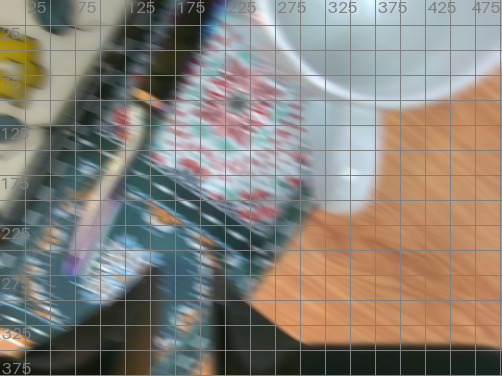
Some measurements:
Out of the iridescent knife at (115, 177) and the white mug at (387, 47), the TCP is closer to the iridescent knife.
